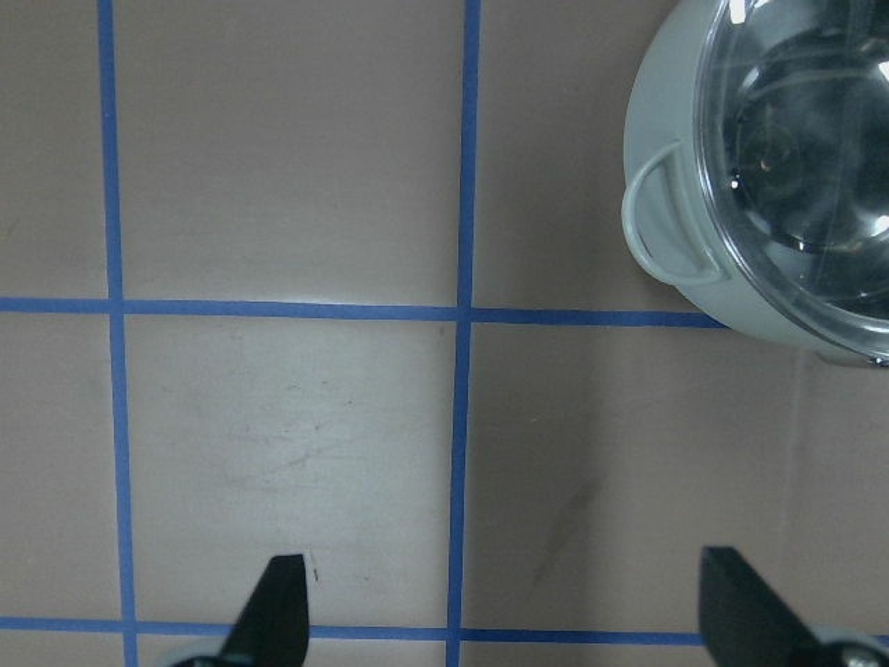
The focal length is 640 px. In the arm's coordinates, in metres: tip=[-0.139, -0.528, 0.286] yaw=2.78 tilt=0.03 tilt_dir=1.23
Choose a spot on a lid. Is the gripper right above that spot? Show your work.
Lid: pixel (792, 145)
Going straight down, the gripper lands at: (465, 363)
Error right in the image ≈ 0.194 m
Error up in the image ≈ 0.139 m
Image right, in the arm's axes = (cos(yaw), sin(yaw)) = (cos(2.78), sin(2.78)) = (-0.935, 0.354)
Image up, in the arm's axes = (-sin(yaw), cos(yaw)) = (-0.354, -0.935)
Move = error right × image right + error up × image up = 0.194 × (-0.935, 0.354) + 0.139 × (-0.354, -0.935) = (-0.231, -0.061) m
Target = tip + move = (-0.139, -0.528) + (-0.231, -0.061) = (-0.370, -0.589) m
Distance to move = √((-0.231)² + (-0.061)²) = 0.239 m
Lined up (within 0.02 m)? 0.239 ≥ 0.02, so no
